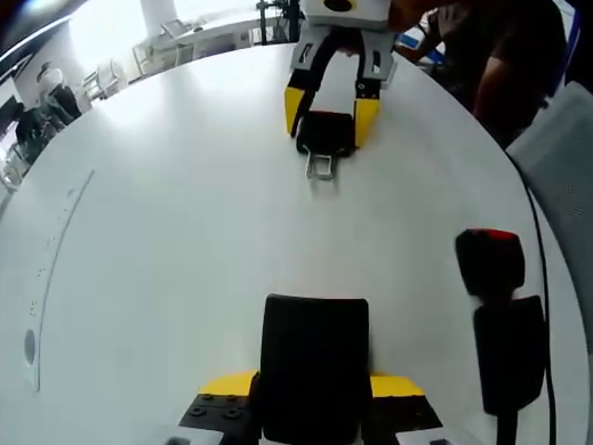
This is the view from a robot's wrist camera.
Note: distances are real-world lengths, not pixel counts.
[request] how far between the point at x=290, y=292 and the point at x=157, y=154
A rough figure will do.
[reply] 0.22 meters
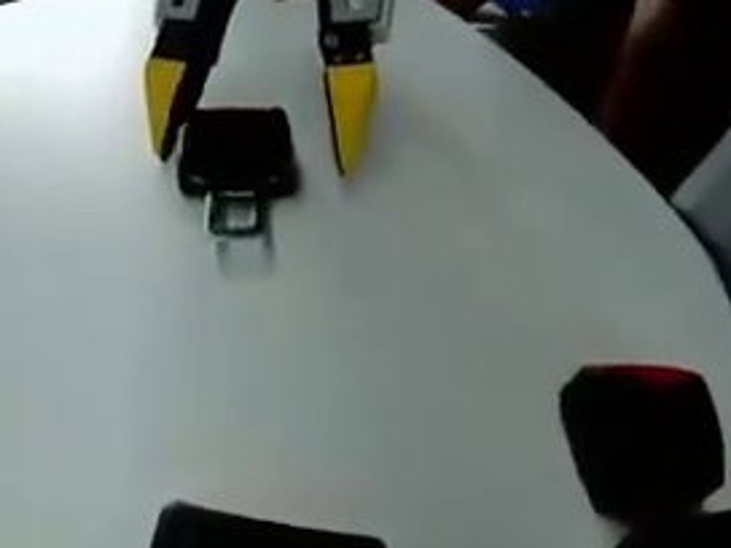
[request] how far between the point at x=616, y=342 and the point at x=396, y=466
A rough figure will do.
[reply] 0.12 meters
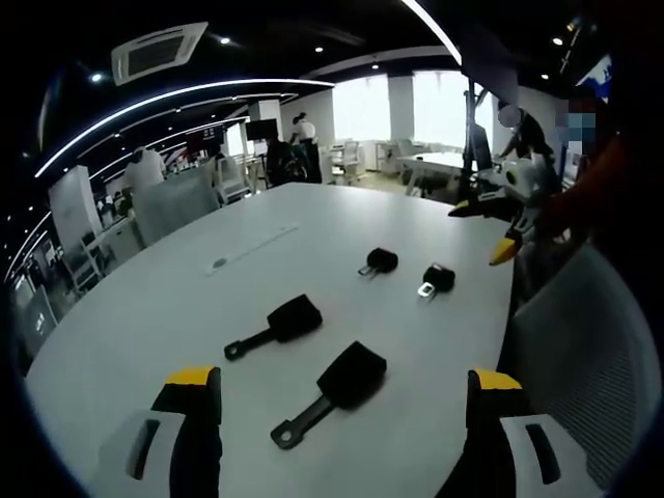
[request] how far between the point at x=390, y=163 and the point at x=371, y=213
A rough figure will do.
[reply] 4.02 meters
